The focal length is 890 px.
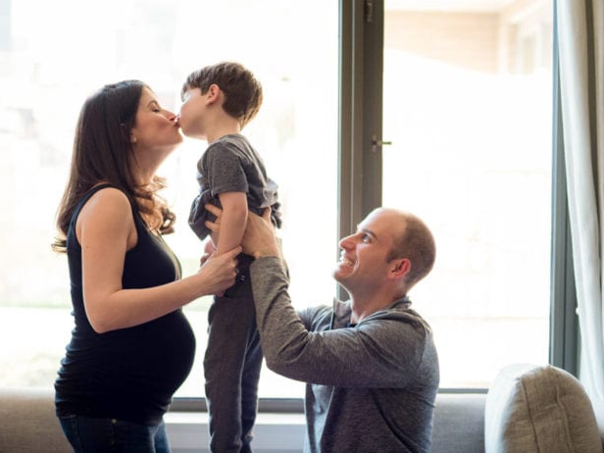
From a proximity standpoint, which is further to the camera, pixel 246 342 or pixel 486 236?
pixel 486 236

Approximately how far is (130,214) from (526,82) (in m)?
1.74

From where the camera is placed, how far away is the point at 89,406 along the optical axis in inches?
82.5

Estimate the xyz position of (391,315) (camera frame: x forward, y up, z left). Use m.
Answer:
(2.25, -0.22, -0.22)

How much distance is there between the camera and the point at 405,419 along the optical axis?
2.24 meters

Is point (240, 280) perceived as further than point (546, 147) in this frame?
No

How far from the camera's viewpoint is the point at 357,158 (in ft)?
10.4

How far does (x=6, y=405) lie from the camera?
8.98ft

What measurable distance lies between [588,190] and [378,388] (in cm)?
115

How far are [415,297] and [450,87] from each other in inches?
30.1

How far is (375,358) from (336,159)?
121 cm

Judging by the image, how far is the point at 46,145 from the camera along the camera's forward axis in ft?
10.4

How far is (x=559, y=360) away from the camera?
3.25 meters

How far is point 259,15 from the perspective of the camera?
3215mm

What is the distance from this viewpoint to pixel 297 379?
2.13 metres

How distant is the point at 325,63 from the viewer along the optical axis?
3.22m

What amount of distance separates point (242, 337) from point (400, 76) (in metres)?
1.39

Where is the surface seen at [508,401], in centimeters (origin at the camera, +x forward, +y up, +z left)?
(246, -48, -56)

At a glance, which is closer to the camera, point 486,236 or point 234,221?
point 234,221

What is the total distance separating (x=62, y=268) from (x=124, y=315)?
47.8 inches

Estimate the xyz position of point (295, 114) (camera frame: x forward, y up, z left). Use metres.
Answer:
(3.23, 0.40, 0.02)
